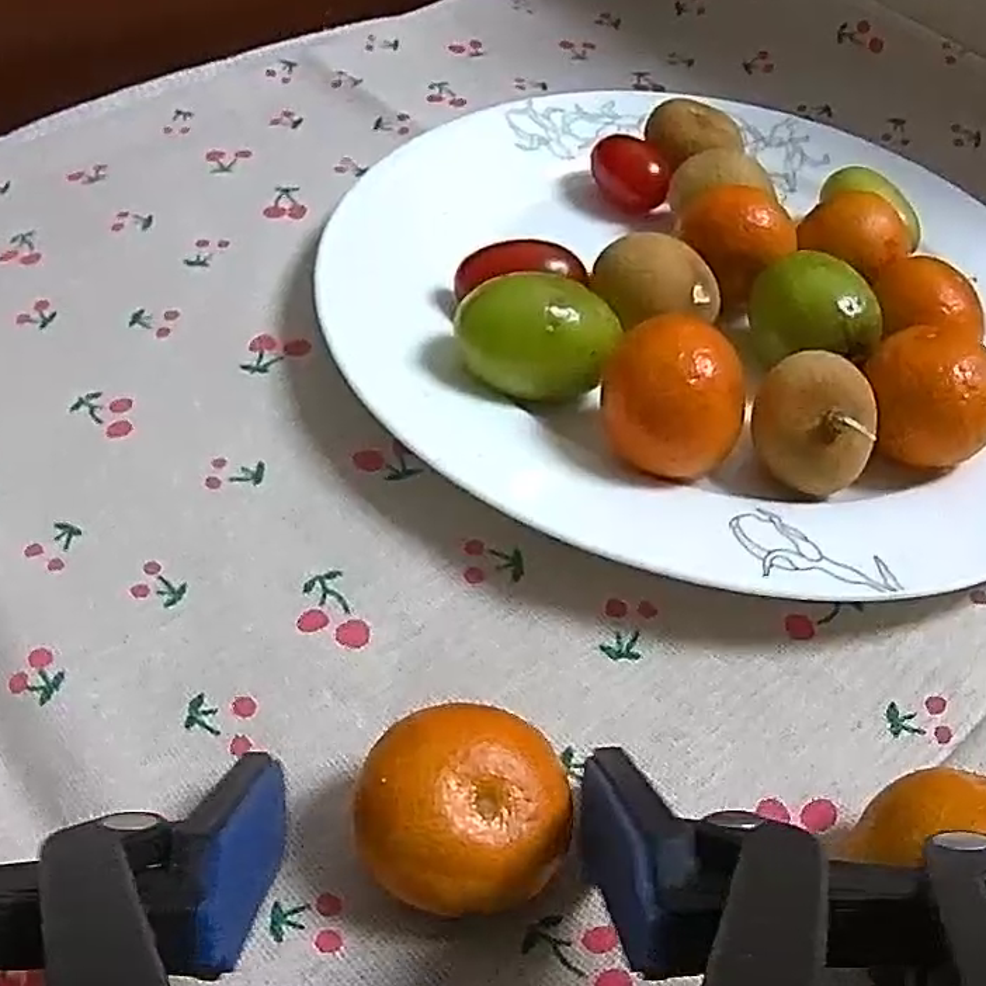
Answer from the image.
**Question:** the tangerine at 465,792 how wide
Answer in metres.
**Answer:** 0.031

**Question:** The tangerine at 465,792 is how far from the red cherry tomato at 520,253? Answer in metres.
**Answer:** 0.135

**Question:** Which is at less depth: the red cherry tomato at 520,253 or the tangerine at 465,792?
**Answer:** tangerine

